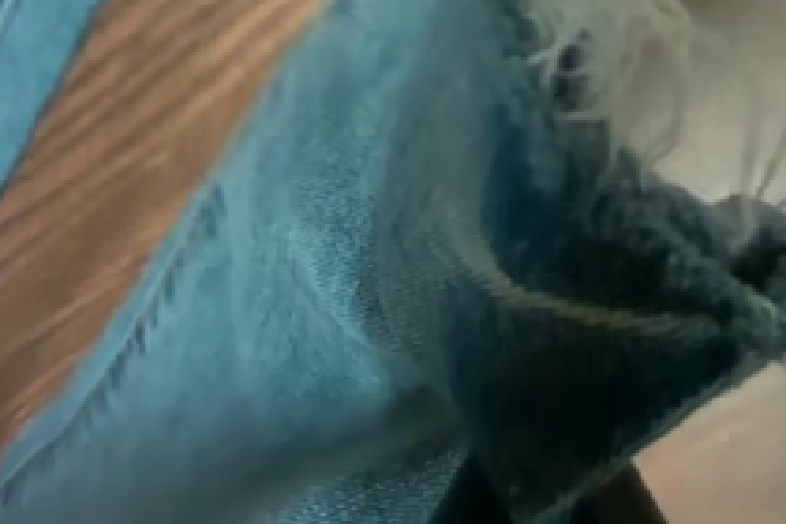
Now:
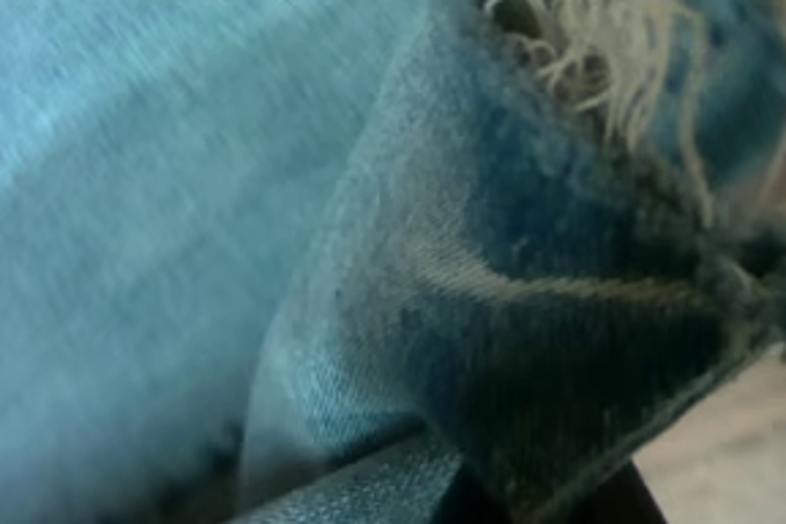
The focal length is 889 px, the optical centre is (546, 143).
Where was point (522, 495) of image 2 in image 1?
on the gripper
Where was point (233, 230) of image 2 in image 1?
out of view
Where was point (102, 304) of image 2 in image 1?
out of view
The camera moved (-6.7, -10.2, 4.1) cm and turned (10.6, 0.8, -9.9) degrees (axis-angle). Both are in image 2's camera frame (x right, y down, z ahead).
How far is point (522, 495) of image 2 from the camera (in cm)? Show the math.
Match in image 1: it moves with the camera, so can't triangulate
Estimated depth ≈ 7.5 cm
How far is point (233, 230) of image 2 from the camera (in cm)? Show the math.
Match in image 1: out of view, so can't triangulate
Estimated depth ≈ 18.4 cm
